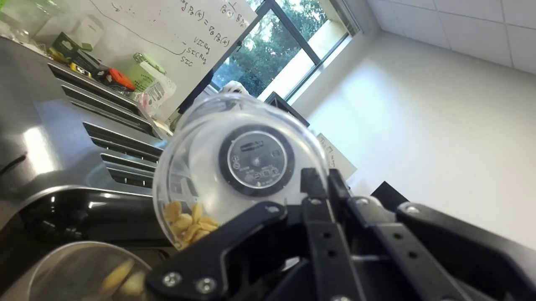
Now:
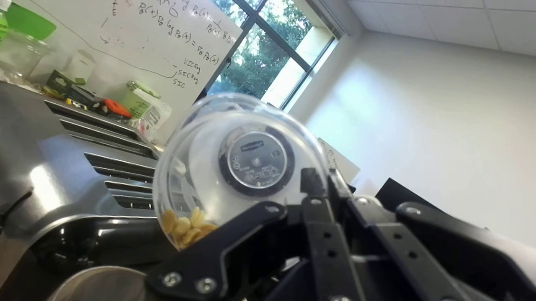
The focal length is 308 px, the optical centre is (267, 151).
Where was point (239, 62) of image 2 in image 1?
[249, 47]
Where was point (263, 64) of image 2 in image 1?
[273, 52]
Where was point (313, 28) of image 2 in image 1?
[328, 21]
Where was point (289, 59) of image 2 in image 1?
[300, 50]
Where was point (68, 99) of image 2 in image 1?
[73, 64]
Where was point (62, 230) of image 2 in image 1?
[52, 199]
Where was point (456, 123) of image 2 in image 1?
[458, 135]
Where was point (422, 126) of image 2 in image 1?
[424, 134]
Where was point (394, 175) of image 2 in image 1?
[389, 178]
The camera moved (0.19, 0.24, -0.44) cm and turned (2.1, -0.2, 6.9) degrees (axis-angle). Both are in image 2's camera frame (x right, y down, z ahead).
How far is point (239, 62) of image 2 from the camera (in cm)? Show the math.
Match in image 1: (249, 47)
Lens distortion: small
With the camera's turn undone = (249, 47) rotated by (-2.1, 0.2, -6.9) degrees = (239, 62)
Shift in x = 239 - 239 = 0 px, too small to triangulate
Estimated depth ≈ 419.2 cm
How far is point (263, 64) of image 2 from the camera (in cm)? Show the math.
Match in image 1: (273, 52)
Lens distortion: small
With the camera's turn undone = (273, 52) rotated by (-2.1, 0.2, -6.9) degrees = (263, 64)
Shift in x = 263 - 263 = 0 px, too small to triangulate
Estimated depth ≈ 437.4 cm
